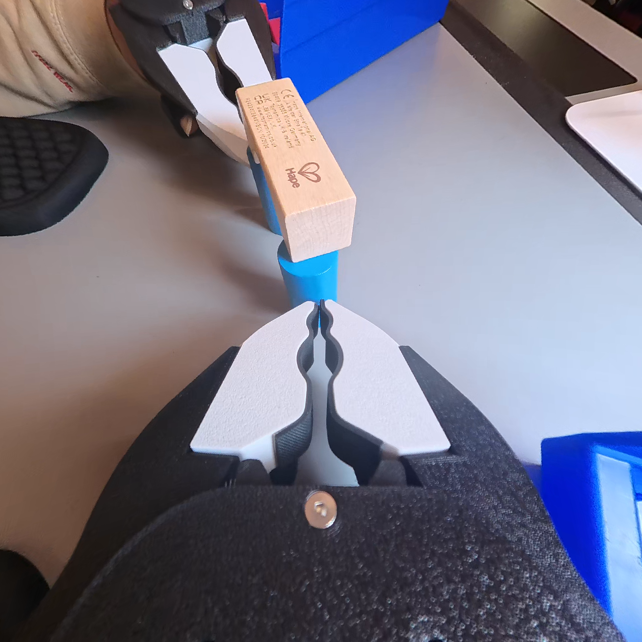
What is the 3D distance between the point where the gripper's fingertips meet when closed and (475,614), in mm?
119

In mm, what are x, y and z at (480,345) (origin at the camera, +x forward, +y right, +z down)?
(170, 101, 16)

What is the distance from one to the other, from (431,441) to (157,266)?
0.216 meters

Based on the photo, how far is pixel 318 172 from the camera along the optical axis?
109 mm

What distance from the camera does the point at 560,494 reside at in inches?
4.22

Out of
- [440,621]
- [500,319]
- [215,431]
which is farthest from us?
[500,319]

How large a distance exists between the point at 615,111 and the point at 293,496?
1.383 feet

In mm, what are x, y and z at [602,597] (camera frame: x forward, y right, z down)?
(84, 88, 87)

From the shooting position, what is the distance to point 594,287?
184mm

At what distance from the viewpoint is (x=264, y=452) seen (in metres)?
0.065

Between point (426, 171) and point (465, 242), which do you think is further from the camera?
point (426, 171)

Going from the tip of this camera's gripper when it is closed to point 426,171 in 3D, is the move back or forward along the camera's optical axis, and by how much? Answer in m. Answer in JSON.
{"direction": "forward", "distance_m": 0.093}

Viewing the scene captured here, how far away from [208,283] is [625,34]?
558mm

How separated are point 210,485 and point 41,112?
44.2 centimetres

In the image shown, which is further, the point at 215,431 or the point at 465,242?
the point at 465,242

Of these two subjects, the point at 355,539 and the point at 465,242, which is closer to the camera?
the point at 355,539

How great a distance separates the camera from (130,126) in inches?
10.91

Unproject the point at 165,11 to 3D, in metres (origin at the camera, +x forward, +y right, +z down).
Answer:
(0.165, -0.096, -0.190)

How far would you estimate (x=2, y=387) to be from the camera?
0.169 metres

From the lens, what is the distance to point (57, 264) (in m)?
0.207

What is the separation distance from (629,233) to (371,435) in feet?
0.899

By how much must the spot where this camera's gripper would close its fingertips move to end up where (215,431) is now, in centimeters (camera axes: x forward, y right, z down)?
(-7.7, -2.6, 3.6)

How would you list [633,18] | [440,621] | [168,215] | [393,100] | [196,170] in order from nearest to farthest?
[440,621] → [168,215] → [196,170] → [393,100] → [633,18]

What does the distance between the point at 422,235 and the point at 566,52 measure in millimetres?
331

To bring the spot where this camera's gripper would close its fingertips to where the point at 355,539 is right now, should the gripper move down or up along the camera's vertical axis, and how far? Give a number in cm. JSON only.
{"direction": "down", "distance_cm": 4.5}

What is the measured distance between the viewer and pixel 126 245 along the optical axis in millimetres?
213

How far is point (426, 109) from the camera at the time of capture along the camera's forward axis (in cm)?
27.4
